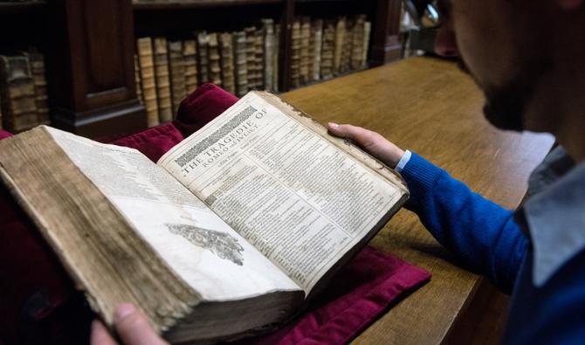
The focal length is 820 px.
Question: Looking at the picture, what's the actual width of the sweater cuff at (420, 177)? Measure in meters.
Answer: 0.08

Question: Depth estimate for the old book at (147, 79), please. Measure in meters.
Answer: 2.48

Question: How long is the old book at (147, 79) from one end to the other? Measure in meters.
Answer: 0.26

